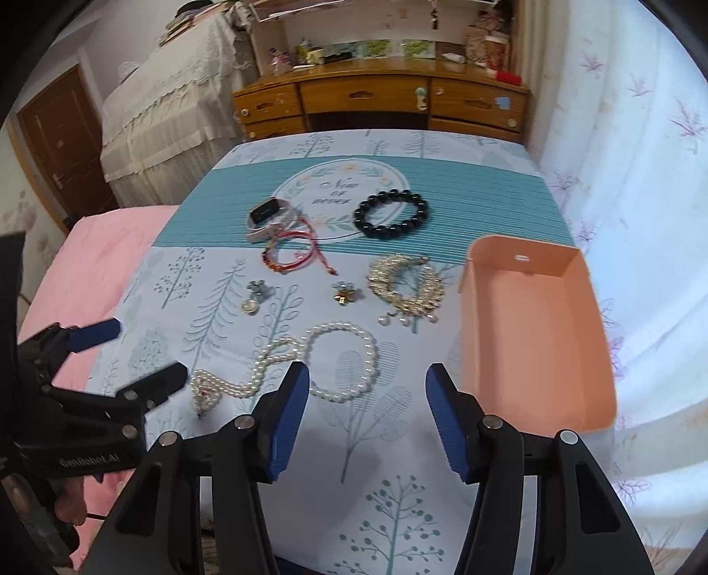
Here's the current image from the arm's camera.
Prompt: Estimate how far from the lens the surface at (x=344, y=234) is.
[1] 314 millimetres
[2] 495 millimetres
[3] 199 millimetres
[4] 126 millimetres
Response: [1] 314 millimetres

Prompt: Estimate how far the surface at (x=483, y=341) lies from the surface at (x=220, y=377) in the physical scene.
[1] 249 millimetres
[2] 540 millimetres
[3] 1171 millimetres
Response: [1] 249 millimetres

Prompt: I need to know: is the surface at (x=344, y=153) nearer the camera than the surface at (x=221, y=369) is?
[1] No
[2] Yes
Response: [1] No

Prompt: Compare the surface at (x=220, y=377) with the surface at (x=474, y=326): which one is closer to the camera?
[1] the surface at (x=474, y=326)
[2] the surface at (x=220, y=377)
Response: [1] the surface at (x=474, y=326)

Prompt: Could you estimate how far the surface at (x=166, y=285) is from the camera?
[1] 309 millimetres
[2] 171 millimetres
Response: [1] 309 millimetres

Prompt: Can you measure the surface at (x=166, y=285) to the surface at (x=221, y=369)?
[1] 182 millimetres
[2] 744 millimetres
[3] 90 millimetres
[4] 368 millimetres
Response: [1] 182 millimetres

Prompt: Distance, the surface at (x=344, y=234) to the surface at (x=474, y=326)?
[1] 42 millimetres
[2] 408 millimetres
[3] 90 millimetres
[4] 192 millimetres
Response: [4] 192 millimetres

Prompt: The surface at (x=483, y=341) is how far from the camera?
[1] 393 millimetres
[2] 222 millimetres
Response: [2] 222 millimetres

